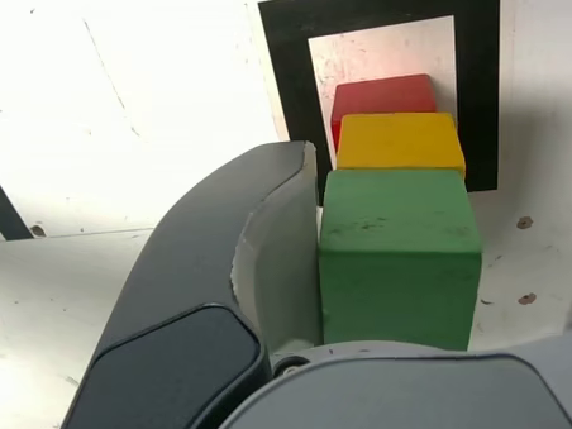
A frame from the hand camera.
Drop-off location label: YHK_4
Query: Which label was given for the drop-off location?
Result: The drop-off location label is YHK_4.
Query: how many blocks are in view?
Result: Three blocks
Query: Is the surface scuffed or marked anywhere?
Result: Yes, it has marks
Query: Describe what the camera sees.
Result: A grey gripper is next to a row or stack of green, yellow and red blocks on a scuffed white surface with black markings.
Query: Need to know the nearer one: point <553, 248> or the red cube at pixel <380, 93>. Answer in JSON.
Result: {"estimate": "red cube at pixel <380, 93>"}
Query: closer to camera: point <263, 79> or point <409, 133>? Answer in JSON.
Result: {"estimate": "point <409, 133>"}
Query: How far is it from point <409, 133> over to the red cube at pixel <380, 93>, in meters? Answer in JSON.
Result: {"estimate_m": 0.047}
